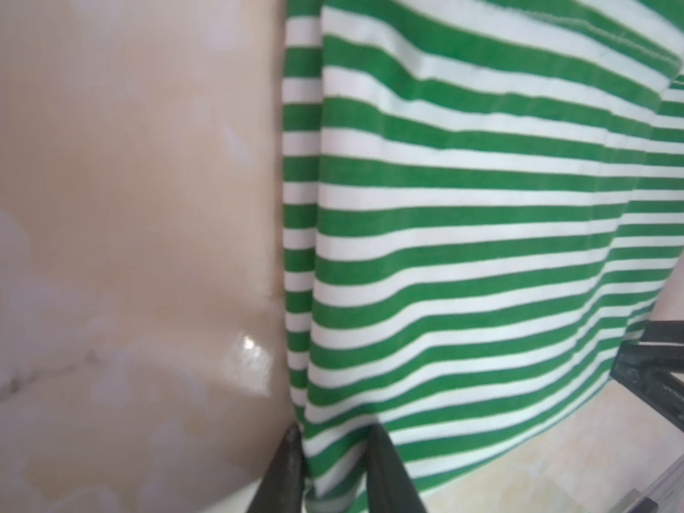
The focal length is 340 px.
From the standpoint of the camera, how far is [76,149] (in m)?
0.053

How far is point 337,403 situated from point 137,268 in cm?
5.3

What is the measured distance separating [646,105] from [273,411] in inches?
5.67

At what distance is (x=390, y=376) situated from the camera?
0.088 metres

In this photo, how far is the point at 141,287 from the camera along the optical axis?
63mm

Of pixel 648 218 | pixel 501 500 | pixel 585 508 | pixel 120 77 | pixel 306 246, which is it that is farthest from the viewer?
pixel 585 508

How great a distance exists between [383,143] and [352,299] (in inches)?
1.26

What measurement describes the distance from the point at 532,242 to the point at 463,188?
0.112 ft

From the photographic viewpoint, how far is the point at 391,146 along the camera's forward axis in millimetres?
70

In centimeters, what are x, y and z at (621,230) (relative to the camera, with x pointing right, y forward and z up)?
(11.0, 13.4, 1.0)

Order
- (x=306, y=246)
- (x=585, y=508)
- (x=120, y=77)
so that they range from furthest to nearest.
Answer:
(x=585, y=508), (x=306, y=246), (x=120, y=77)

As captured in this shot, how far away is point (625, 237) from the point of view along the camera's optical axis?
13.6 cm

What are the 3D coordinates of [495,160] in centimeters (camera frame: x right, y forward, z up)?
(3.8, 8.4, 2.2)

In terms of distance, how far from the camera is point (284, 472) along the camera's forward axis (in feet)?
0.246

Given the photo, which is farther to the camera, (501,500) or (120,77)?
(501,500)

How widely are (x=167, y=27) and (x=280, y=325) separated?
58 millimetres

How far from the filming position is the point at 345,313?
7.6 centimetres

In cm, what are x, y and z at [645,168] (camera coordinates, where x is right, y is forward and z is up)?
(11.3, 12.7, 3.1)

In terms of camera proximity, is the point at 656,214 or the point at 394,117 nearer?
the point at 394,117

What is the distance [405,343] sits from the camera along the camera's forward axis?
89mm

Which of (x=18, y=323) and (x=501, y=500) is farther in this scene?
(x=501, y=500)

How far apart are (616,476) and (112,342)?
0.351 metres

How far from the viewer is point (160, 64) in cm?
5.5
